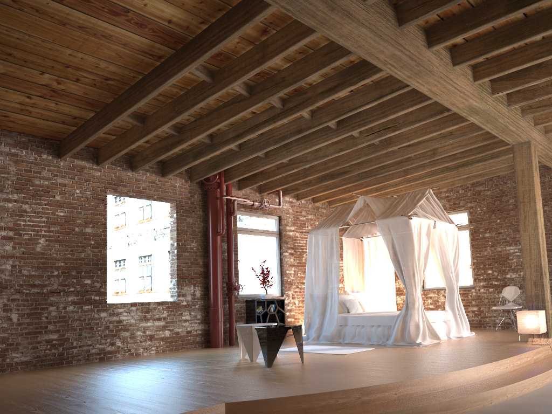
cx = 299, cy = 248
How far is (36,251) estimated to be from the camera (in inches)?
270

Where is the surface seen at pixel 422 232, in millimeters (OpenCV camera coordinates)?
(2069, -262, 8022)

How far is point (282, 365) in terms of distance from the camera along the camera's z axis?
6.00m

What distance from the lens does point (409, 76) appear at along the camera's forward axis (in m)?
5.06

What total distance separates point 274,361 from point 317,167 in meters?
4.20

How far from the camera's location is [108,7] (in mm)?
4347

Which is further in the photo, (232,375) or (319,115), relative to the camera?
(319,115)

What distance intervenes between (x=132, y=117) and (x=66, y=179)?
1662 mm

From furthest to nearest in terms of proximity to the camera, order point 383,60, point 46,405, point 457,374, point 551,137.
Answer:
point 551,137 > point 457,374 > point 383,60 > point 46,405

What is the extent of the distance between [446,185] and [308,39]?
7.26 metres

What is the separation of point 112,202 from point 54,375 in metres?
29.6

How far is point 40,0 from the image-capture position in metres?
4.18

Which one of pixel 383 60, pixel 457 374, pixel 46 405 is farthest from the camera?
pixel 457 374

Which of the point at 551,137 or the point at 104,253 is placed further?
the point at 551,137

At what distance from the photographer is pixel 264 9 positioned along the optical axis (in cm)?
417

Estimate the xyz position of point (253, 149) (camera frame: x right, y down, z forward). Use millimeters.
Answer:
(-768, -1610, 7767)

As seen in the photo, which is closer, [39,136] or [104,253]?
[39,136]

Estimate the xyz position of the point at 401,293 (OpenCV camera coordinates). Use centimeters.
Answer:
(253, 113, 1181)

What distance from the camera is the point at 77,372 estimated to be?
20.3 feet

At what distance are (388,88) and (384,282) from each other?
5.00 metres

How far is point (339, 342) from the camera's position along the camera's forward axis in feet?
28.4

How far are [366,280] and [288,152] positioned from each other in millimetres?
3814

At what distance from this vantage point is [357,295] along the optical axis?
32.8ft
